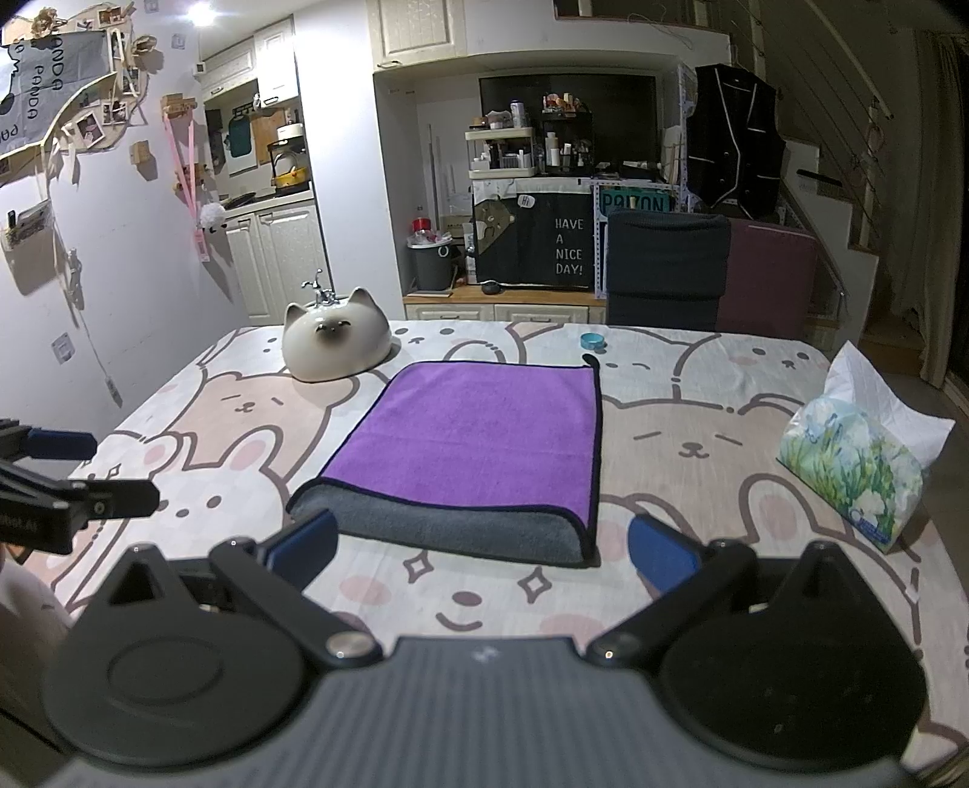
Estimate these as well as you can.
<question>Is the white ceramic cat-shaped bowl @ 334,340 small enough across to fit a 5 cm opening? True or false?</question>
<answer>false</answer>
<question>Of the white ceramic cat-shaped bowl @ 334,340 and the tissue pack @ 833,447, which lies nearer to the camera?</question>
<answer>tissue pack</answer>
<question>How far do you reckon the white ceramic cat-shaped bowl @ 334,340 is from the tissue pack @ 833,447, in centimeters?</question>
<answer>66.0</answer>
